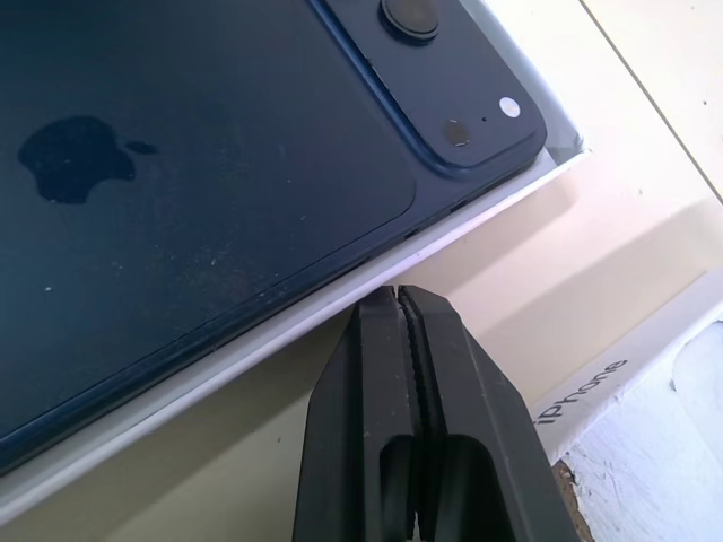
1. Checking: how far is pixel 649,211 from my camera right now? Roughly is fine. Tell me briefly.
Measured from the camera, pixel 649,211 is 15 centimetres away.
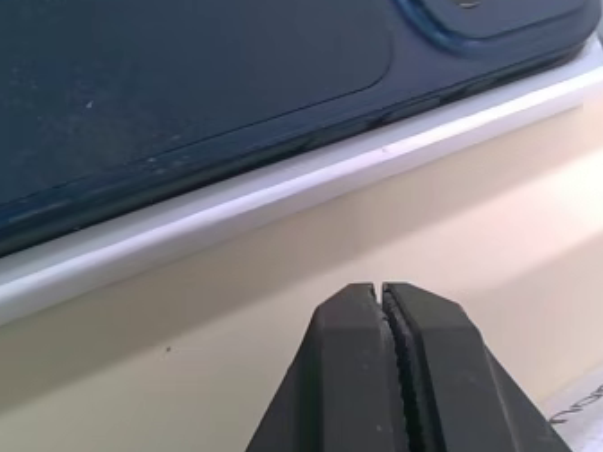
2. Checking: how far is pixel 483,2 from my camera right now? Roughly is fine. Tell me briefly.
Measured from the camera, pixel 483,2 is 13 centimetres away.
